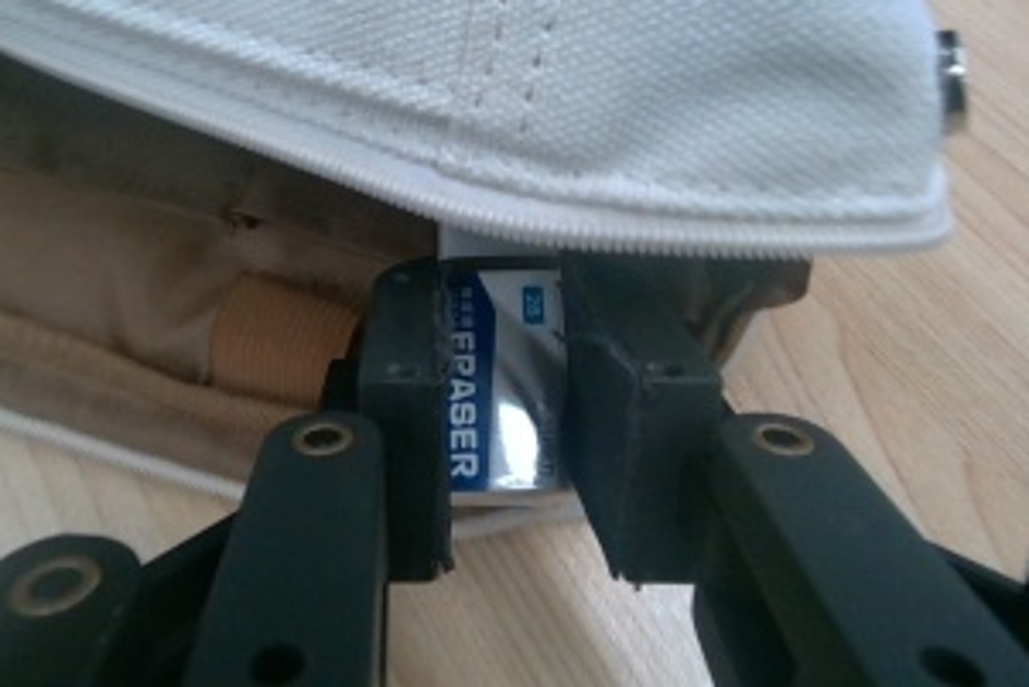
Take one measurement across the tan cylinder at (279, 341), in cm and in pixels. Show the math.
True span ≈ 2.0 cm
Edges: (263, 397), (295, 289)
Span in pixels = √((295 − 263)² + (397 − 289)²) = 113 px
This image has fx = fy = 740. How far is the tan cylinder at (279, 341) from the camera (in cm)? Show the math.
Depth = focal length × true span ÷ span in pixels = 740 × 2.0 ÷ 113 = 13.1 cm
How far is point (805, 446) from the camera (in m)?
0.070
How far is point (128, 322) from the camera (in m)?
0.142
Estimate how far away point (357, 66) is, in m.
0.076
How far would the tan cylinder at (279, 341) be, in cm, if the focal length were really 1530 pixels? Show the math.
Depth = focal length × true span ÷ span in pixels = 1530 × 2.0 ÷ 113 = 27.1 cm
